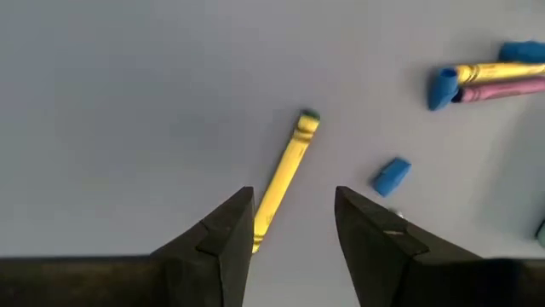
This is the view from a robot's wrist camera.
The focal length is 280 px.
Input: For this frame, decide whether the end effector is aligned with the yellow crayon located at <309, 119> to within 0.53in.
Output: no
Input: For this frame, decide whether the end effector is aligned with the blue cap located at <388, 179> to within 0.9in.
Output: no
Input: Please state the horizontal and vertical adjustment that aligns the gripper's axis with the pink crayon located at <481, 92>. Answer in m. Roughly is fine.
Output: right 0.11m, then up 0.03m
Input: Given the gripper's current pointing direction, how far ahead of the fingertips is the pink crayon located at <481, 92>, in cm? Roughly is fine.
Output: ~6cm
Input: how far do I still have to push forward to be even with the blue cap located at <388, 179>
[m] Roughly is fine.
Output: ~0.05m
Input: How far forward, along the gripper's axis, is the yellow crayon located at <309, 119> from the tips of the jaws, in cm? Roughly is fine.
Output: ~3cm
